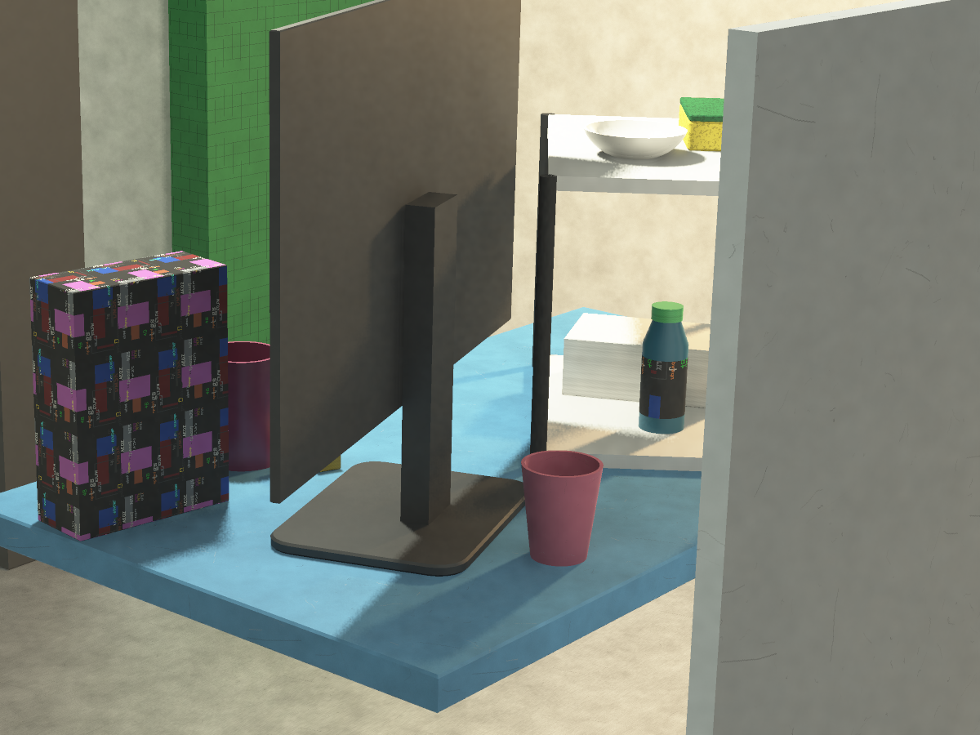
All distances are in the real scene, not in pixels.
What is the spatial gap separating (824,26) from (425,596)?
0.583 metres

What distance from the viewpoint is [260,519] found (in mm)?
1775

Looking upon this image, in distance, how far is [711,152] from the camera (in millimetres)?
1980

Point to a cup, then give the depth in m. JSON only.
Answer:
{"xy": [560, 505], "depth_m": 1.671}

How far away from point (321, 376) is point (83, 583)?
6.506ft

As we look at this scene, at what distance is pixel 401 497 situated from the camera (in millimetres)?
1747

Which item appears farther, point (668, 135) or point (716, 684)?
point (668, 135)

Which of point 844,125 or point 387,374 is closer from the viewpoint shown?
point 844,125

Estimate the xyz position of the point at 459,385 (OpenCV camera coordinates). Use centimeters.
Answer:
(-3.2, 1.9, 216.0)

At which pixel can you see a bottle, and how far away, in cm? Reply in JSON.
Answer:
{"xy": [664, 371], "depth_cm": 196.7}

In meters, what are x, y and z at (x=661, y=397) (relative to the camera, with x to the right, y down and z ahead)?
(0.161, 0.028, 1.975)

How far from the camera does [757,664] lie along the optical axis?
136.3 cm

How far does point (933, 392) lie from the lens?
1494mm

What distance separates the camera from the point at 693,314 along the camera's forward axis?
427.4 centimetres

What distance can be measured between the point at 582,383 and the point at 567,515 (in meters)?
0.426

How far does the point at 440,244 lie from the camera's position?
5.551 ft

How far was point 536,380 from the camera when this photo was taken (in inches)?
74.71

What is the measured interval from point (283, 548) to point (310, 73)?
1.397 feet
